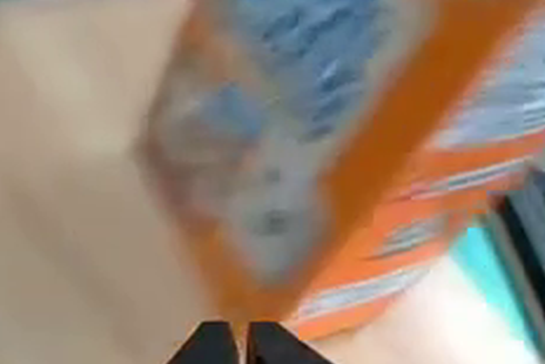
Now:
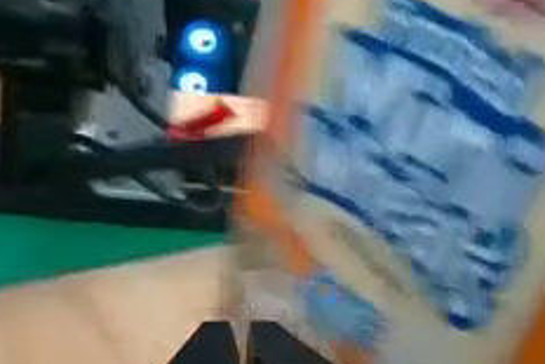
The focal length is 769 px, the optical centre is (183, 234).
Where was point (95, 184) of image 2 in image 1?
out of view
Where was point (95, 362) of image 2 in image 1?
out of view
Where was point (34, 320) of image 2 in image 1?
out of view
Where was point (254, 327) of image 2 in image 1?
on the gripper
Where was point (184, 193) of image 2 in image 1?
out of view
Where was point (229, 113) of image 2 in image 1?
out of view
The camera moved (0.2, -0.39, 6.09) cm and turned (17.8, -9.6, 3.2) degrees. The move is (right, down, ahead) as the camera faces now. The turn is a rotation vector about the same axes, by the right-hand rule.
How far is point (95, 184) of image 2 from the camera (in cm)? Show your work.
In image 1: out of view, so can't triangulate
Depth ~ 45.9 cm
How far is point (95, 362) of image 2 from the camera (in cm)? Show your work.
In image 1: out of view, so can't triangulate
Depth ~ 16.9 cm
